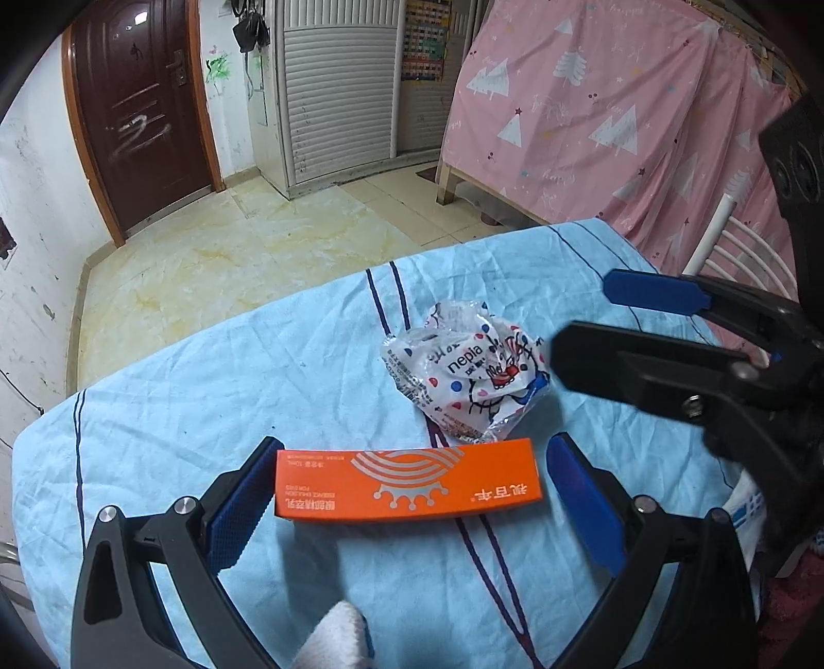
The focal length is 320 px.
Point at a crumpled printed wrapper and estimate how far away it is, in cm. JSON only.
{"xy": [466, 378], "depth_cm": 11.9}
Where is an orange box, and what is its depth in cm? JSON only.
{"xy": [406, 484], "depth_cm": 9.6}
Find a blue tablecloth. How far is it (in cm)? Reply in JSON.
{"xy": [216, 390], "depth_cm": 13.0}
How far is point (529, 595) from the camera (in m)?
0.092
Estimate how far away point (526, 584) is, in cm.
9.5
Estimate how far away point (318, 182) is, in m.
1.641
